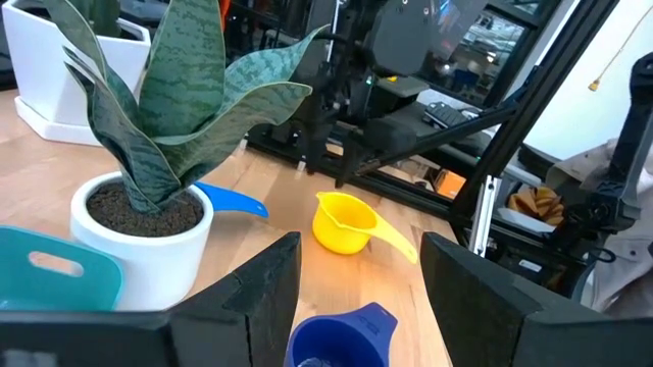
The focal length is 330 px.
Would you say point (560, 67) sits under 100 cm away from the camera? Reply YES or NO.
YES
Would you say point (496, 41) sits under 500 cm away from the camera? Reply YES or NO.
YES
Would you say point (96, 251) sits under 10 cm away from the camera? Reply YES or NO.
NO
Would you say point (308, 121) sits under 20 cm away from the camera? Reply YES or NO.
NO
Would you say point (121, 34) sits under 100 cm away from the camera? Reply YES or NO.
YES
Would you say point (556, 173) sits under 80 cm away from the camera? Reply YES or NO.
NO
